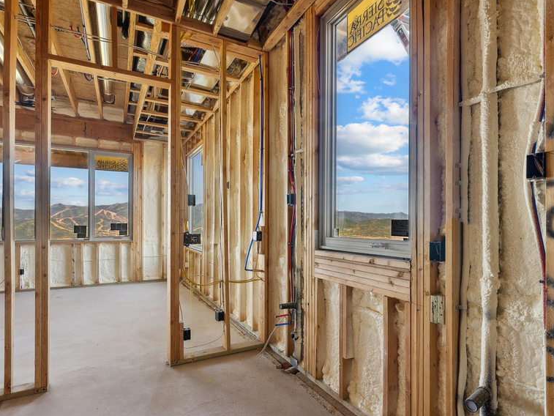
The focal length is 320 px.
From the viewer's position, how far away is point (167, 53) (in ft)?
12.0

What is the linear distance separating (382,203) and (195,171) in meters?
4.78

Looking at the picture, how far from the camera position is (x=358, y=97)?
2.12 meters

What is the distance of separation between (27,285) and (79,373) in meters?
4.11

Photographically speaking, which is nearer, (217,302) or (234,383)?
(234,383)

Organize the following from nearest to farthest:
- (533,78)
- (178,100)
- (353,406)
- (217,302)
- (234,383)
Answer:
(533,78) < (353,406) < (234,383) < (178,100) < (217,302)

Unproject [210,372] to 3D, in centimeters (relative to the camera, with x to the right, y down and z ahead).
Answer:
(-52, 130, 253)

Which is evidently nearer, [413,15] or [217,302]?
[413,15]

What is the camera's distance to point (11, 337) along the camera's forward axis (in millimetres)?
2186

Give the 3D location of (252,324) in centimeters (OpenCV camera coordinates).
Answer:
(-26, 123, 338)

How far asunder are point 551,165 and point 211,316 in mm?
3778

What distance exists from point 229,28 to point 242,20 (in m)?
0.15

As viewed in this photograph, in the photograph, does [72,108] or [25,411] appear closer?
[25,411]

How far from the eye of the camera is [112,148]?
248 inches

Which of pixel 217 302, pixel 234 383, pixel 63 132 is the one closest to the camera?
pixel 234 383

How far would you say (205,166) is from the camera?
5205 millimetres

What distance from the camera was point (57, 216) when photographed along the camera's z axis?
6.20 m

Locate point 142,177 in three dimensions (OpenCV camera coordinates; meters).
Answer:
(-2.60, -0.57, 6.48)

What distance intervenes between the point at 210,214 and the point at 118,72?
2589mm

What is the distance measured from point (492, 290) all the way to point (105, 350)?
3115mm

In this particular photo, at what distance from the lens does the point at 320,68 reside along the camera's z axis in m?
2.38

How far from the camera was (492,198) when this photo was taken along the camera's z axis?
51.0 inches

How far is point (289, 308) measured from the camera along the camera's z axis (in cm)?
262
